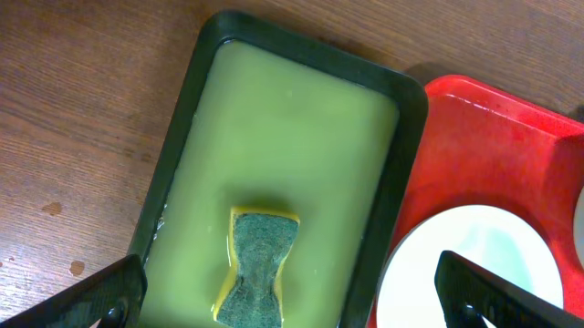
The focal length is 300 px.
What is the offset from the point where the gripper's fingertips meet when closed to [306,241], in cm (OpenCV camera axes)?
(1.2, 3.4, 16.5)

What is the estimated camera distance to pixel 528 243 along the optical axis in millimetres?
295

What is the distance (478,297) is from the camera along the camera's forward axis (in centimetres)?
7.5

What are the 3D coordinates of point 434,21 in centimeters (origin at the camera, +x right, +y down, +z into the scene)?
(14.1, -14.2, 29.1)

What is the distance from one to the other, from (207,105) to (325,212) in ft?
0.45

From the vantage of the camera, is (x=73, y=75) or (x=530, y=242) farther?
(x=530, y=242)

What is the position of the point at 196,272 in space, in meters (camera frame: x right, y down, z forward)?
(-0.080, 0.090, 0.245)

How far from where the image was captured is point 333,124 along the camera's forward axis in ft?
0.88

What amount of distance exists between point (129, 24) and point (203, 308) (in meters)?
0.25

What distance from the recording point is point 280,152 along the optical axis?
25.9 centimetres

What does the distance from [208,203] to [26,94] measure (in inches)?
6.56

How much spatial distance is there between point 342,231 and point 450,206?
11.3 centimetres

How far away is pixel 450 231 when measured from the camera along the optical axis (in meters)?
0.28

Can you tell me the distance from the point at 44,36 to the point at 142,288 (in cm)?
25.0

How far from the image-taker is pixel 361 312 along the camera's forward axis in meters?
0.24

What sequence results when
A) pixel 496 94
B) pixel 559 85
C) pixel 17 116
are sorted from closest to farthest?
pixel 17 116
pixel 496 94
pixel 559 85

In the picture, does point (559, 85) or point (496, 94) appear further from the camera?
point (559, 85)

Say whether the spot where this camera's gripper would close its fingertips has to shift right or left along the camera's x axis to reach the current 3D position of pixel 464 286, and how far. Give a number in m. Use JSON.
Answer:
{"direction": "right", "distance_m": 0.048}

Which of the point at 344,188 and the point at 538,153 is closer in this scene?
the point at 344,188

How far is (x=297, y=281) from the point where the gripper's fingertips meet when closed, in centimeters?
17.7

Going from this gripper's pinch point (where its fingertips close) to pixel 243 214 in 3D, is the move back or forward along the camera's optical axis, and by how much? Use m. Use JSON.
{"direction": "forward", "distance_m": 0.138}

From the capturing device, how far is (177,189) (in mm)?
244

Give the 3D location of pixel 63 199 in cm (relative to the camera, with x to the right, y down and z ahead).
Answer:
(-18.4, 2.8, 23.4)

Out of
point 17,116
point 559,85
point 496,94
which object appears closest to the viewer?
point 17,116

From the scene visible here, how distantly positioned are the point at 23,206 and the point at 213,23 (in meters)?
0.21

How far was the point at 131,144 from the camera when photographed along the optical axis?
243mm

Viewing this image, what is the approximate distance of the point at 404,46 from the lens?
0.936 feet
